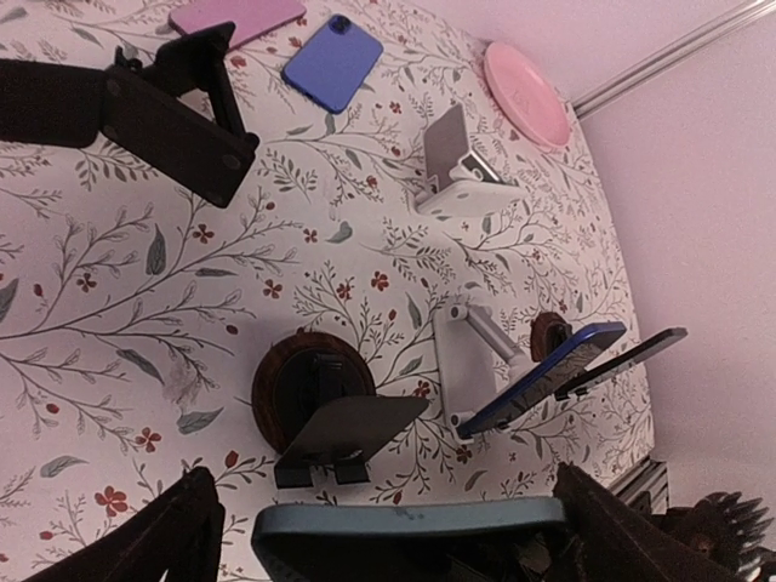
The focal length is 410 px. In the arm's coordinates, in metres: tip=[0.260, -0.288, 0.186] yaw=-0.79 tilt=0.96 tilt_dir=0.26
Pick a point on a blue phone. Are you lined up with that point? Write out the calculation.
Blue phone: pixel (570, 358)
Going straight down, the gripper lands at: (385, 494)
Gap right in the image ~ 0.187 m
Gap up in the image ~ 0.057 m
Image right, in the arm's axes = (cos(yaw), sin(yaw)) = (cos(-0.79), sin(-0.79)) = (0.704, -0.710)
Image up, in the arm's axes = (-sin(yaw), cos(yaw)) = (0.710, 0.704)
Move = gap right * image right + gap up * image up = 0.187 * (0.704, -0.710) + 0.057 * (0.710, 0.704) = (0.172, -0.093) m
Goal = tip + move = (0.260, -0.288) + (0.172, -0.093) = (0.432, -0.381) m
Distance to move = sqrt(0.172**2 + (-0.093)**2) = 0.196 m
Lined up (within 0.02 m)? 0.196 >= 0.02, so no
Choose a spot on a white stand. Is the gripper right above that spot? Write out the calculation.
White stand: pixel (467, 334)
Going straight down, the gripper lands at: (385, 494)
Gap right in the image ~ 0.210 m
Gap up in the image ~ 0.099 m
Image right, in the arm's axes = (cos(yaw), sin(yaw)) = (cos(-0.79), sin(-0.79)) = (0.704, -0.710)
Image up, in the arm's axes = (-sin(yaw), cos(yaw)) = (0.710, 0.704)
Move = gap right * image right + gap up * image up = 0.210 * (0.704, -0.710) + 0.099 * (0.710, 0.704) = (0.218, -0.079) m
Goal = tip + move = (0.260, -0.288) + (0.218, -0.079) = (0.478, -0.367) m
Distance to move = sqrt(0.218**2 + (-0.079)**2) = 0.232 m
Lined up (within 0.02 m)? 0.232 >= 0.02, so no
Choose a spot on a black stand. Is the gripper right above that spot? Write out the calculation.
Black stand: pixel (52, 103)
Going straight down, the gripper lands at: (385, 494)
Gap right in the image ~ -0.165 m
Gap up in the image ~ 0.210 m
Image right, in the arm's axes = (cos(yaw), sin(yaw)) = (cos(-0.79), sin(-0.79)) = (0.704, -0.710)
Image up, in the arm's axes = (-sin(yaw), cos(yaw)) = (0.710, 0.704)
Move = gap right * image right + gap up * image up = -0.165 * (0.704, -0.710) + 0.210 * (0.710, 0.704) = (0.033, 0.265) m
Goal = tip + move = (0.260, -0.288) + (0.033, 0.265) = (0.293, -0.023) m
Distance to move = sqrt(0.033**2 + 0.265**2) = 0.267 m
Lined up (within 0.02 m)? 0.267 >= 0.02, so no
